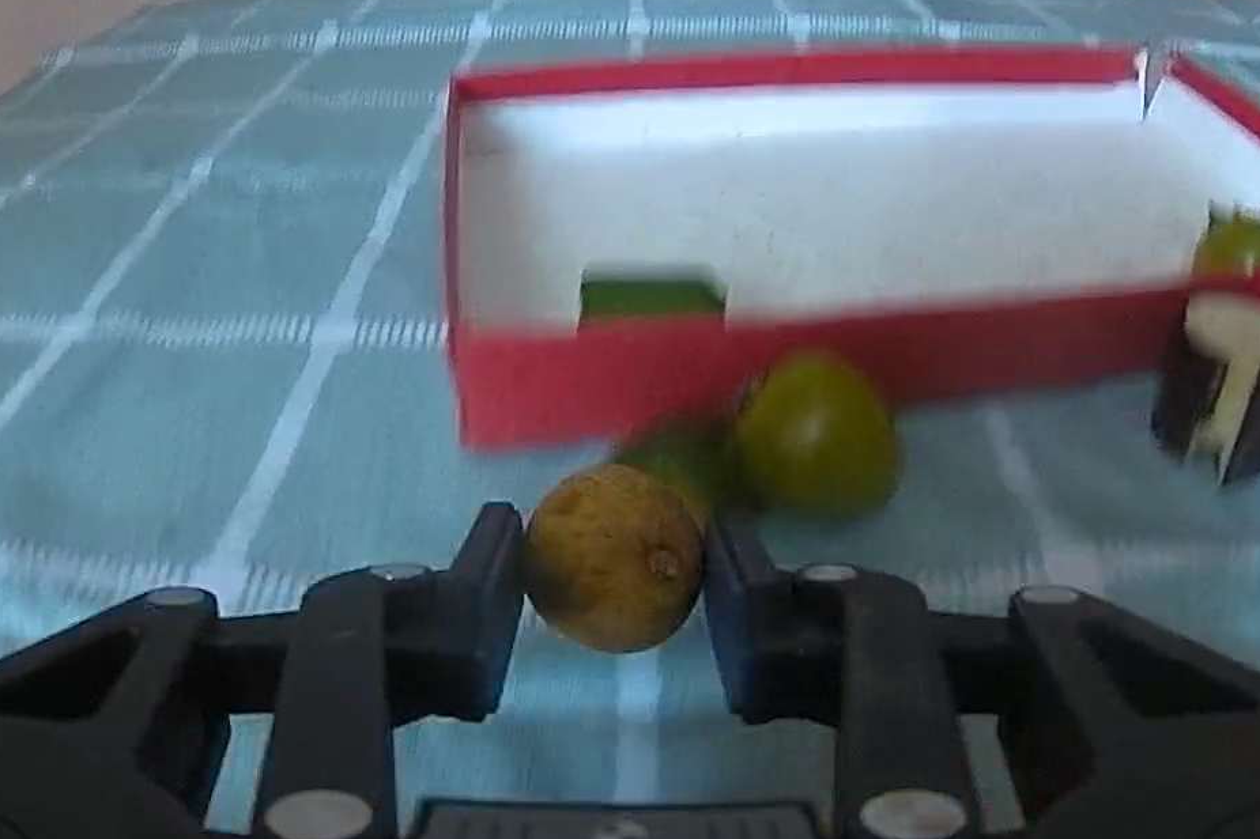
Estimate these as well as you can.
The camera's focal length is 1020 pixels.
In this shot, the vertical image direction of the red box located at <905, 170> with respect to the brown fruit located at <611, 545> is up.
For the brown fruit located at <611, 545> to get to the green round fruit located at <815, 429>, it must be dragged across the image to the right.
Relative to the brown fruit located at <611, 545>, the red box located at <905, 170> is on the right in the image.
